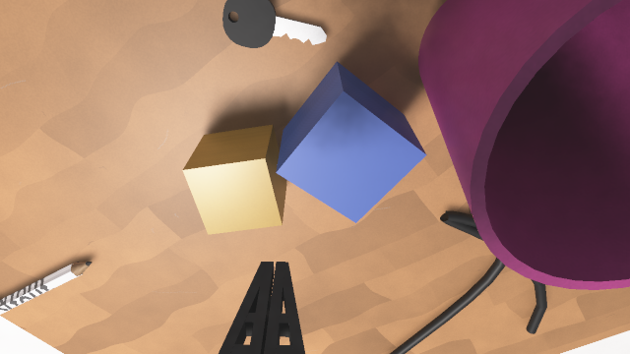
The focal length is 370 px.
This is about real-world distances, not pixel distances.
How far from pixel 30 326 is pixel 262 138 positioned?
0.217 m

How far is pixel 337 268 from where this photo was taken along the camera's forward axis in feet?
0.712

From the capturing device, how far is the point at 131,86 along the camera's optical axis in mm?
161

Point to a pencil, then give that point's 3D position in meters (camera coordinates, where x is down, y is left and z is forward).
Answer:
[43,285], at (0.062, 0.154, 0.212)

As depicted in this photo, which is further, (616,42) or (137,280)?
(137,280)

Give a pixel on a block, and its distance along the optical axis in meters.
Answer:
(237, 180), 0.147 meters

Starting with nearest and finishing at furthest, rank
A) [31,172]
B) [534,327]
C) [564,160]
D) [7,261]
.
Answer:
[564,160] < [31,172] < [7,261] < [534,327]

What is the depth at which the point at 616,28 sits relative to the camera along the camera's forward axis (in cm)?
11.5

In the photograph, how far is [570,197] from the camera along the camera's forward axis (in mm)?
115

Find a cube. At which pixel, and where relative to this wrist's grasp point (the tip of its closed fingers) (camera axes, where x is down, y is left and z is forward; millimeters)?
[347,145], offset (-36, -23, 30)

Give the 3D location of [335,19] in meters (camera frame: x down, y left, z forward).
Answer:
(-0.062, -0.008, 0.147)

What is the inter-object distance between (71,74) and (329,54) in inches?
4.31

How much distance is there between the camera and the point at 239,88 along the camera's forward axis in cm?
16.1

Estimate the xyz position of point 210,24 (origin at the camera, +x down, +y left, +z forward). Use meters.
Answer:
(-0.061, 0.042, 0.148)

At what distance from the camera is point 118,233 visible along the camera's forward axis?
20.3cm

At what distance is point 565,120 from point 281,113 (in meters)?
0.111

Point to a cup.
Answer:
(545, 133)

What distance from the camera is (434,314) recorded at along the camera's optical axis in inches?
9.37

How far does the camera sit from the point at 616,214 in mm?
105

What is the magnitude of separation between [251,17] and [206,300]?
169 mm

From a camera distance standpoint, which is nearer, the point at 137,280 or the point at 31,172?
the point at 31,172

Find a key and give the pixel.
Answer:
(265, 25)
